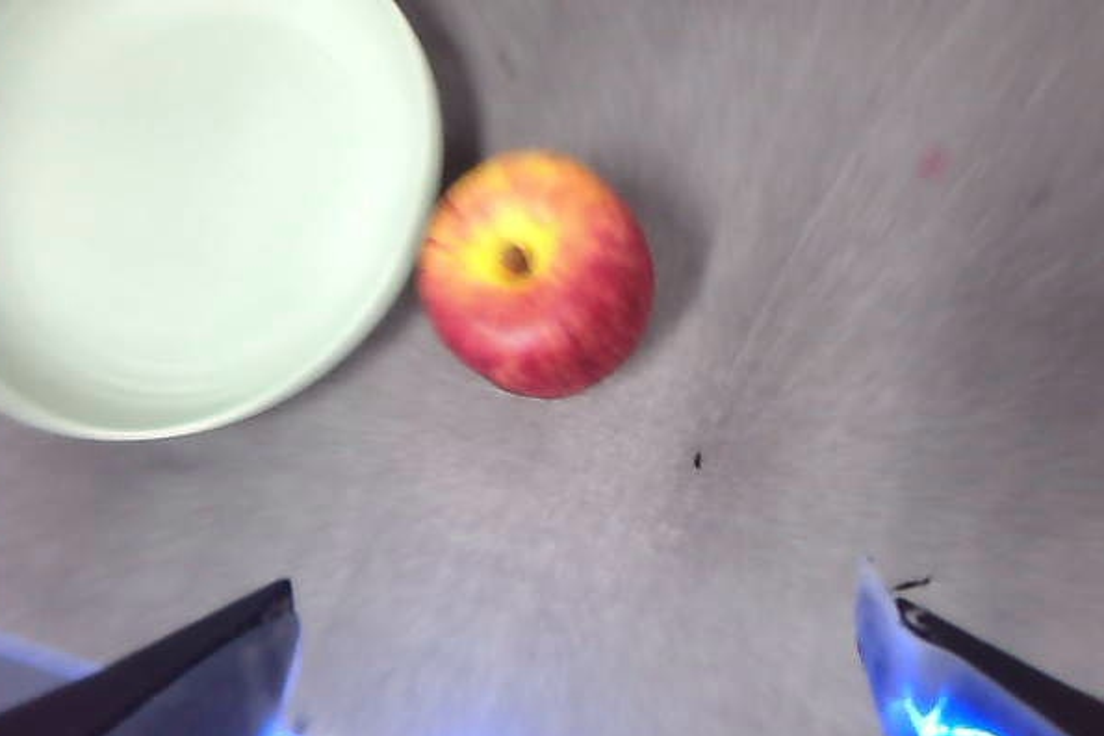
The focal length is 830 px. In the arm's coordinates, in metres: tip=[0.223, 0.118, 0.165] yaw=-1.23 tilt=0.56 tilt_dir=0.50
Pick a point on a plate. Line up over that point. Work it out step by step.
Plate: pixel (182, 206)
Where the gripper would land: (622, 599)
Offset right in the picture ≈ -0.164 m
Offset up in the picture ≈ 0.142 m
Picture right, in the arm's axes = (cos(yaw), sin(yaw)) = (cos(-1.23), sin(-1.23)) = (0.334, -0.942)
Picture up, in the arm's axes = (-sin(yaw), cos(yaw)) = (0.942, 0.334)
Move = offset right × picture right + offset up × picture up = -0.164 × (0.334, -0.942) + 0.142 × (0.942, 0.334) = (0.079, 0.202) m
Target = tip + move = (0.223, 0.118) + (0.079, 0.202) = (0.302, 0.320) m
Distance to move = √(0.079² + 0.202²) = 0.217 m
Already lined up (within 0.02 m)? 0.217 ≥ 0.02, so no
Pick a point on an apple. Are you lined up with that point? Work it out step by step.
Apple: pixel (537, 273)
Where the gripper would land: (622, 599)
Offset right in the picture ≈ -0.023 m
Offset up in the picture ≈ 0.092 m
Picture right, in the arm's axes = (cos(yaw), sin(yaw)) = (cos(-1.23), sin(-1.23)) = (0.334, -0.942)
Picture up, in the arm's axes = (-sin(yaw), cos(yaw)) = (0.942, 0.334)
Move = offset right × picture right + offset up × picture up = -0.023 × (0.334, -0.942) + 0.092 × (0.942, 0.334) = (0.079, 0.052) m
Target = tip + move = (0.223, 0.118) + (0.079, 0.052) = (0.302, 0.170) m
Distance to move = √(0.079² + 0.052²) = 0.095 m
Lined up (within 0.02 m)? 0.095 ≥ 0.02, so no
